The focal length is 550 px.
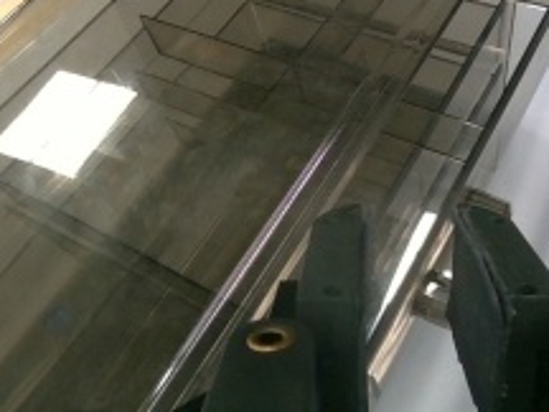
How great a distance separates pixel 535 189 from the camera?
22.3cm

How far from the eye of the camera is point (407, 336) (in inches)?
8.05

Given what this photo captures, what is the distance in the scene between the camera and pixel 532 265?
0.078 m

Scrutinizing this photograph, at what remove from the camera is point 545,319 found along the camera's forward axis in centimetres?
7.0

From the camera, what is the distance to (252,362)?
0.221 ft

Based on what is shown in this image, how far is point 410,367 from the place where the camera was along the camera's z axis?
0.653 ft

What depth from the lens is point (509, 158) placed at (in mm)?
233

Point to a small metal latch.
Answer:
(435,293)

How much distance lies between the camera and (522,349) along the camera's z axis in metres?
0.071
